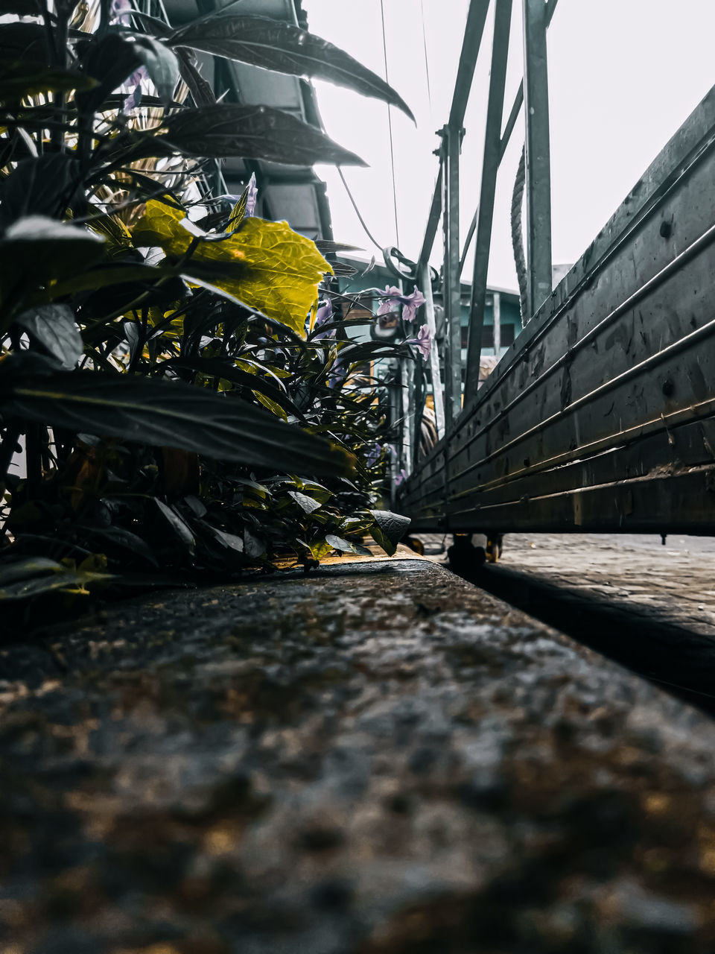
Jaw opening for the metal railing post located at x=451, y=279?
0.04 meters.
